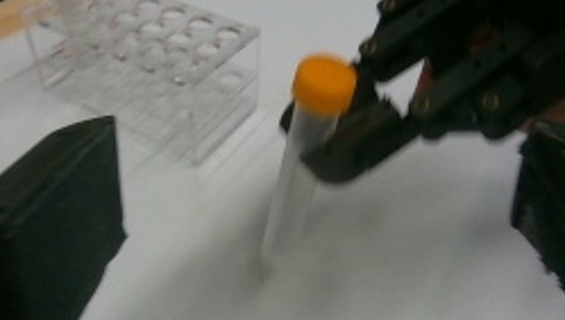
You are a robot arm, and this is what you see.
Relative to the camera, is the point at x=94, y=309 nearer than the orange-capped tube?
No.
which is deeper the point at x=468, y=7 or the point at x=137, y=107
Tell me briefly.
It's the point at x=137, y=107.
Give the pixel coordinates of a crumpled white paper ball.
I'd need a view that shows the crumpled white paper ball, and this one doesn't.
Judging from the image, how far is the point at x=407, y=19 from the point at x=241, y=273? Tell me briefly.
169 mm or so.
